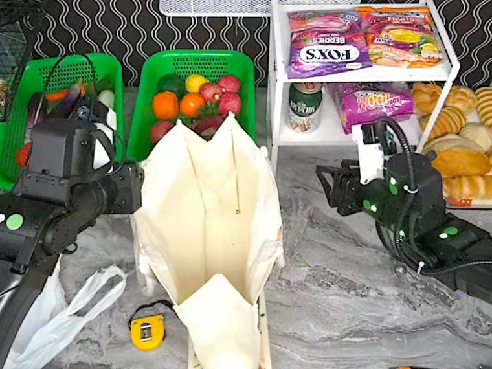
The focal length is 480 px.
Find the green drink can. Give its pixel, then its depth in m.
(304, 100), 0.863 m
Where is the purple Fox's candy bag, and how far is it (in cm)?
(318, 42), 79.4 cm
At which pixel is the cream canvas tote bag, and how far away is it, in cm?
(206, 218), 98.9 cm
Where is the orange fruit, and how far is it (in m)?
(166, 105), 1.128 m
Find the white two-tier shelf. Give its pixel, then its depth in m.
(333, 70), 0.782 m
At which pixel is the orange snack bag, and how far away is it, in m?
(406, 38), 0.796 m
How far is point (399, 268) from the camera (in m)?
0.93
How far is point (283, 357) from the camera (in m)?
0.83
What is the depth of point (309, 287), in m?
0.91
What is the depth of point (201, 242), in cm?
94.4
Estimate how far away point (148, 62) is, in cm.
117.6
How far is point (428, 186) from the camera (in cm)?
60.7
